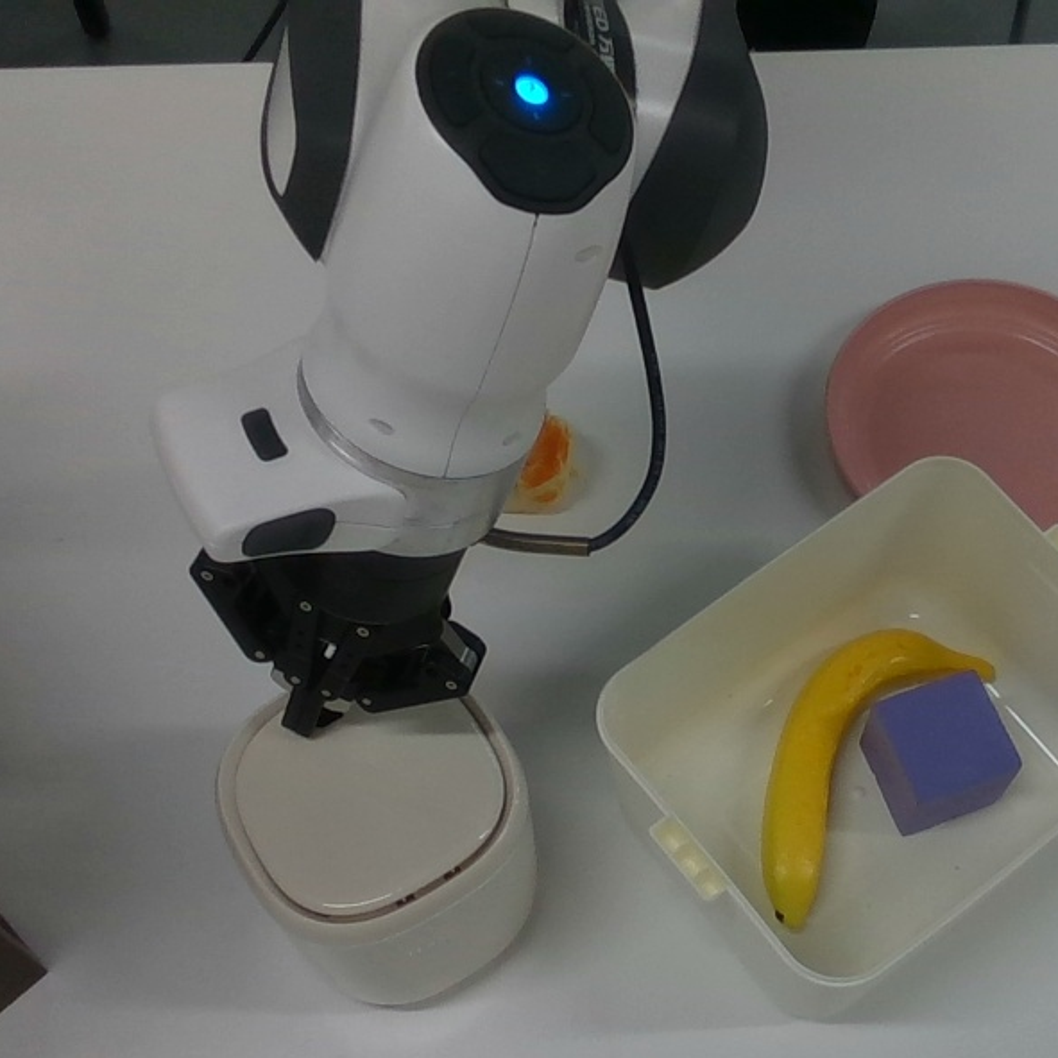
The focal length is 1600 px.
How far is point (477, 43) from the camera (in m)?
0.471
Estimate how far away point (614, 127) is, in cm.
48.2
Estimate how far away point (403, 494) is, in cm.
55.1
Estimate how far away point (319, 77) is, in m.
0.517
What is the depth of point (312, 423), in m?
0.548
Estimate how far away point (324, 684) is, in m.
0.700
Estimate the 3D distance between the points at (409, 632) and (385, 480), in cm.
12.4
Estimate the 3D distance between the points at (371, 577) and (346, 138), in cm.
16.4
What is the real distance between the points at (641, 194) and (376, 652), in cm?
22.6
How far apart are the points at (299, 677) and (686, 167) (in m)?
0.283
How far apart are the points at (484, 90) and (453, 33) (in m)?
0.023
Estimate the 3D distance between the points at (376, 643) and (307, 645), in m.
0.030
